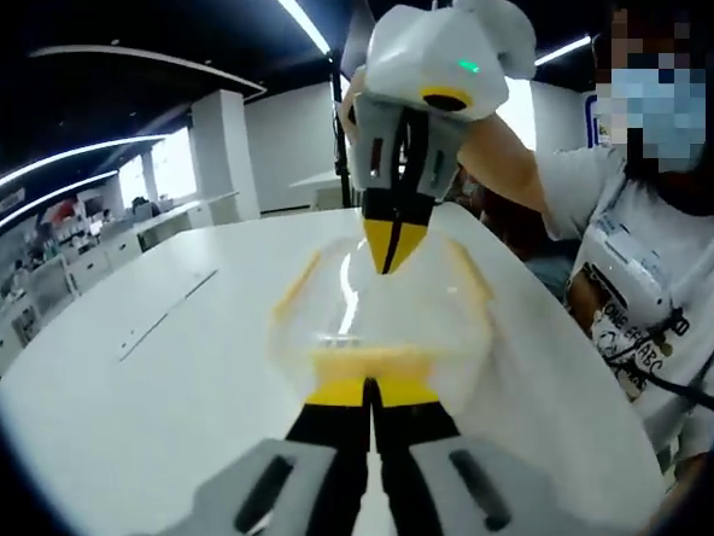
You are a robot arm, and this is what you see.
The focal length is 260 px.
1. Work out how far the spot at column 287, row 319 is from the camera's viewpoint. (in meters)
roughly 0.291 m
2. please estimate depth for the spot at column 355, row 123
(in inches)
roughly 6.1 in
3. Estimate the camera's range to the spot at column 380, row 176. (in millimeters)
roughly 161 mm
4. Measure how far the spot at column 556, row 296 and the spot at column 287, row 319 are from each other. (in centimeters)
roughly 84.0 cm
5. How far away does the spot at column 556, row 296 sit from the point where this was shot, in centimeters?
roughly 66.0 cm
